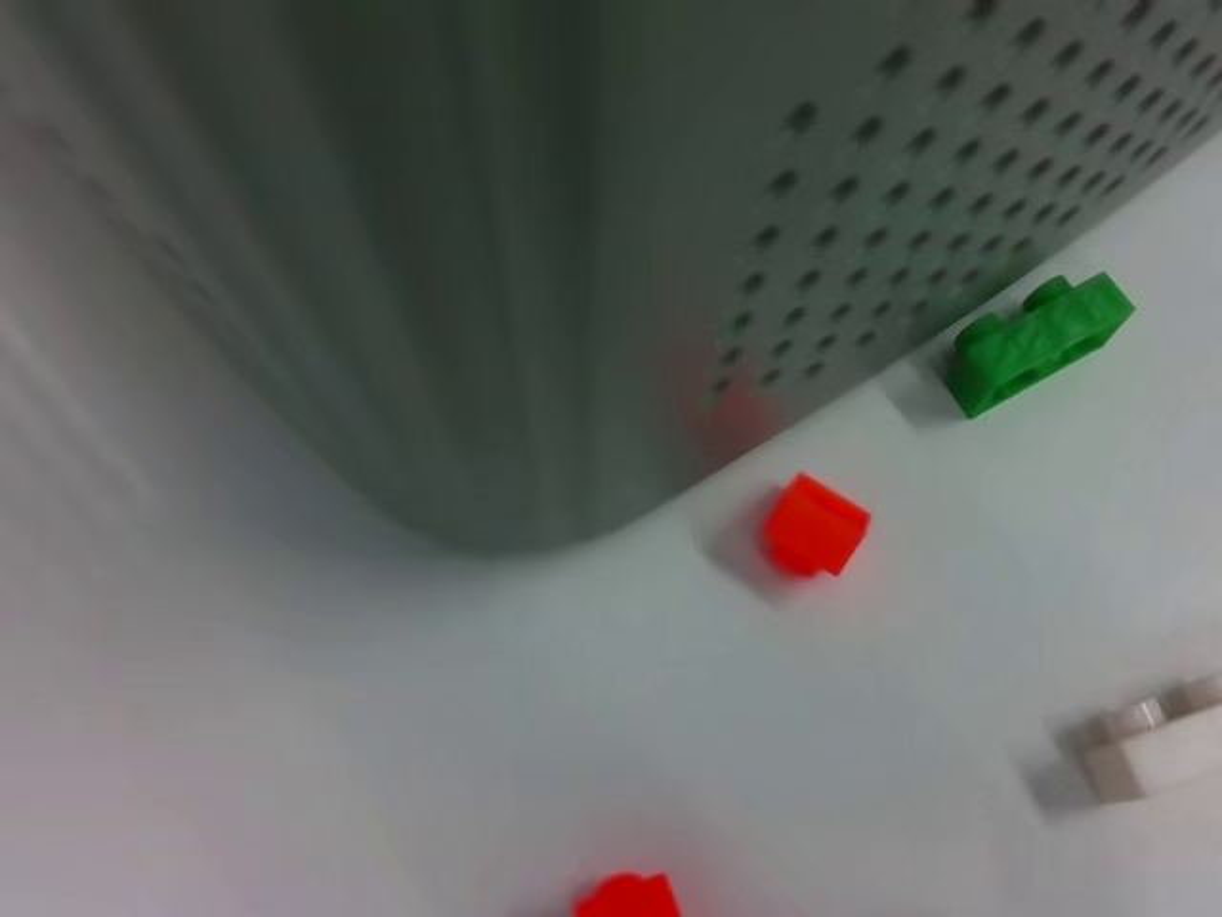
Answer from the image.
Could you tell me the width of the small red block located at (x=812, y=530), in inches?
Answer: 0.6 inches
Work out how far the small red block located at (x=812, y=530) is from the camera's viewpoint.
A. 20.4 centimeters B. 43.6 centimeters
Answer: A.
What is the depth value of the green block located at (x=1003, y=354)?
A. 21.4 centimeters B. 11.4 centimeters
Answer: A.
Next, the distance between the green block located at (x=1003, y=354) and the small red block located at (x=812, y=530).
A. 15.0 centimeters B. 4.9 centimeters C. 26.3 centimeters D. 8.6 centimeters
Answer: B.
